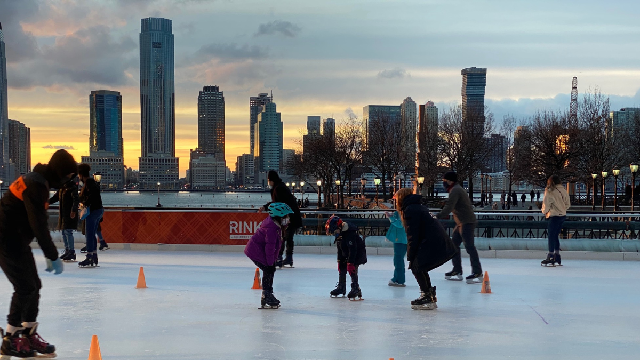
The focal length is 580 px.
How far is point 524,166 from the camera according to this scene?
149 feet

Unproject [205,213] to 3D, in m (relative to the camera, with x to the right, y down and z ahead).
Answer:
(-2.86, 0.83, 14.57)

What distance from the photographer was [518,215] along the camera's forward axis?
15883 mm

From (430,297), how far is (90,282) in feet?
18.0

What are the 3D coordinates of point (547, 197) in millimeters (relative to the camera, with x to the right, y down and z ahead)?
(4472, 346, 11477)

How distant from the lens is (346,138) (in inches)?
2179

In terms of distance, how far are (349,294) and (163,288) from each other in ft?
9.63

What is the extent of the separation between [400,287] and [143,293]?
3.91 m

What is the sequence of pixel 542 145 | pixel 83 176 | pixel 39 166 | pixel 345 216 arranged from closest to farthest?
pixel 39 166, pixel 83 176, pixel 345 216, pixel 542 145

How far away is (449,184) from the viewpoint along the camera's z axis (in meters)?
9.35

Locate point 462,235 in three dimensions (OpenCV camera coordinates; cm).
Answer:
(232, 90, 952)

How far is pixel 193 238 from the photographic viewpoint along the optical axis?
14414 millimetres

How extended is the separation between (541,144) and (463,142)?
598 centimetres

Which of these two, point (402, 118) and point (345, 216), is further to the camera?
point (402, 118)

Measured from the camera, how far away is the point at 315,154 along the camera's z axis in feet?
180

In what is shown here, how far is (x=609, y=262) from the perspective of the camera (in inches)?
493

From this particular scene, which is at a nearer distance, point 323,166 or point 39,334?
point 39,334

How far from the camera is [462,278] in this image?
9.83 meters

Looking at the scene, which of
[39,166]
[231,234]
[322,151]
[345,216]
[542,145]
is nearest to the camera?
[39,166]

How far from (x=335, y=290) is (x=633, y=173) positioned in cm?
2757

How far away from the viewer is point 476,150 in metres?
45.6

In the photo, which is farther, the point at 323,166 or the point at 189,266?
the point at 323,166

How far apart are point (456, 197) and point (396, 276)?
1568mm
